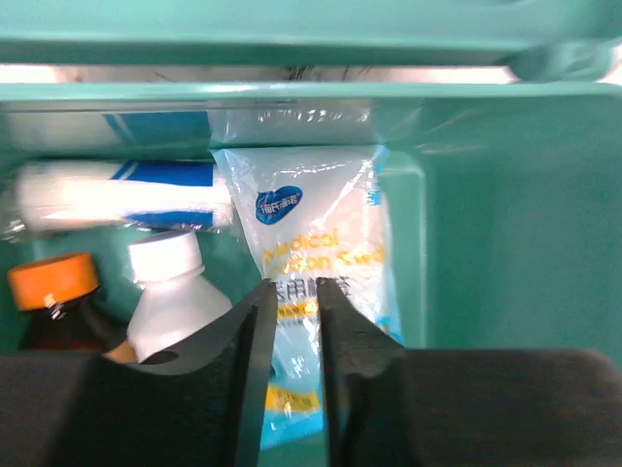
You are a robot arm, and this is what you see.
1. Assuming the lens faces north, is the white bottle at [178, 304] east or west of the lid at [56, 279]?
east
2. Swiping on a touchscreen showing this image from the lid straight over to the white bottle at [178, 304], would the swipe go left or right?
right
